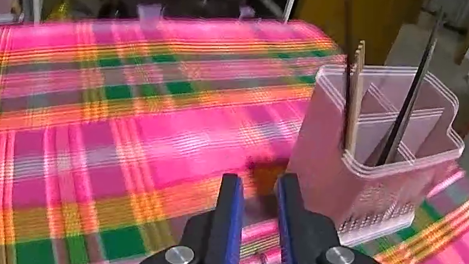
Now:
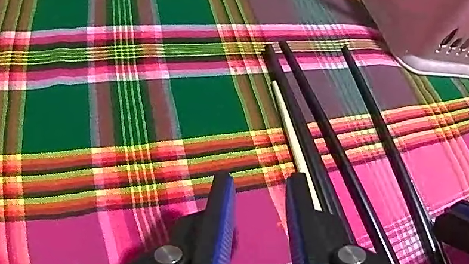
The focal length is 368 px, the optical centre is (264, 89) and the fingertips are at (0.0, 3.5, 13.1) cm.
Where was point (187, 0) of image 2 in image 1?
[125, 236]
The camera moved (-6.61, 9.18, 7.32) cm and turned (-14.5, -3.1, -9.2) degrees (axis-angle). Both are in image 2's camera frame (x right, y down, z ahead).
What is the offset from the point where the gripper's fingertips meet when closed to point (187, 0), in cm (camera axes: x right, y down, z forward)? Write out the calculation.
Same point in image 1: (125, 236)
Lens distortion: too large to triangulate
Depth by eye ≈ 23.7 cm
Right of the camera ≈ -5.1 cm
Down from the camera ≈ -5.9 cm
Offset = (right, down, depth) − fingertips = (-5.1, -5.9, 23.7) − (0.0, 3.5, 13.1) = (-5.1, -9.4, 10.6) cm
Between the fingers? no
